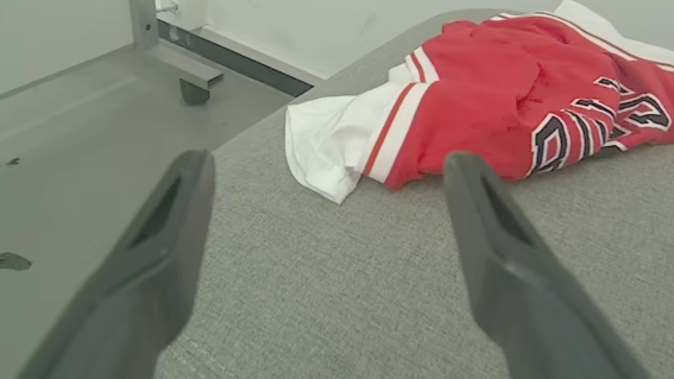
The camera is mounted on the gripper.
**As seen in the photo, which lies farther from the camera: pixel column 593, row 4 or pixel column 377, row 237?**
Pixel column 593, row 4

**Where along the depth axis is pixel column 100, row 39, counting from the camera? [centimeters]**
Roughly 89.8cm

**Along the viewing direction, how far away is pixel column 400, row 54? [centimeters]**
Roughly 47.5cm

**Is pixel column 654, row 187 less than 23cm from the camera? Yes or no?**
No

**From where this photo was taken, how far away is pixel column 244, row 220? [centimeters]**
Roughly 29.4cm

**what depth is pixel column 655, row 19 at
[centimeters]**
Roughly 66.1cm

